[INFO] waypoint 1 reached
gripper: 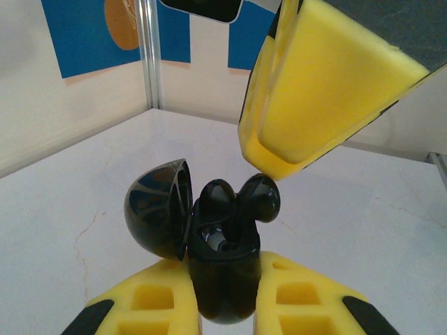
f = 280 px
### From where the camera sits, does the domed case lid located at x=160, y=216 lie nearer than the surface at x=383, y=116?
Yes

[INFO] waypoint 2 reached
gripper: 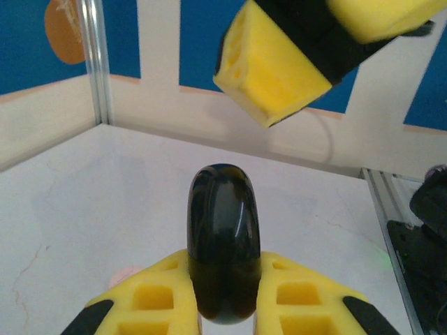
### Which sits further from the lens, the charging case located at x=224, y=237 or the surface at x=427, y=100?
The surface at x=427, y=100

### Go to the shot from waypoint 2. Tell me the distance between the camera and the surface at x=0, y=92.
Approximately 53.0 cm

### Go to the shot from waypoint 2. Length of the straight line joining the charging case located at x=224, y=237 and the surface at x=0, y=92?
Approximately 65.6 cm

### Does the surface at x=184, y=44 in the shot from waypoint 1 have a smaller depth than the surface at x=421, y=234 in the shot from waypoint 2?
No

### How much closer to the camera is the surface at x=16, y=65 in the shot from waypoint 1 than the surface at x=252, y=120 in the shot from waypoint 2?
21.9 cm

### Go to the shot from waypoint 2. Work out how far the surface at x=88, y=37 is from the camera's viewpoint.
Approximately 70.0 cm

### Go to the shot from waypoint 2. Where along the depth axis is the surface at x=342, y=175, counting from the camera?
Approximately 63.5 cm

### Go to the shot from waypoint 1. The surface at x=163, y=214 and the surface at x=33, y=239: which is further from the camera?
The surface at x=33, y=239

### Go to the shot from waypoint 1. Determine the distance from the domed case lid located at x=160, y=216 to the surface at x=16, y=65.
Approximately 58.5 cm

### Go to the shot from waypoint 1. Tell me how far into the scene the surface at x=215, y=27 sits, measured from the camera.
Approximately 68.2 cm

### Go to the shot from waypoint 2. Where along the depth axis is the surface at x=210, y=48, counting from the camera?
Approximately 65.8 cm

